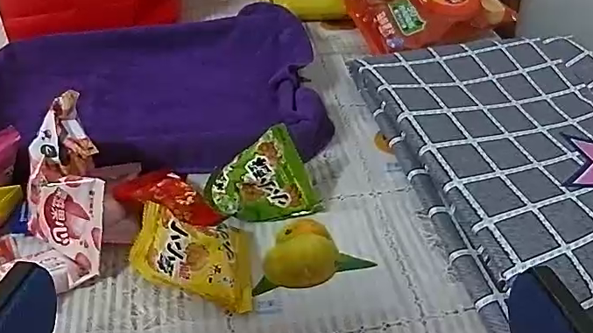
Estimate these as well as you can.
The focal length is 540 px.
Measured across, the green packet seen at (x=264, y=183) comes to 7.0 cm.
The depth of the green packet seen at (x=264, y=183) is 37.9 cm.
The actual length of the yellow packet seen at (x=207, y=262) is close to 8.0 cm.
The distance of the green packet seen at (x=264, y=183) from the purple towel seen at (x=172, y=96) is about 18.8 cm.
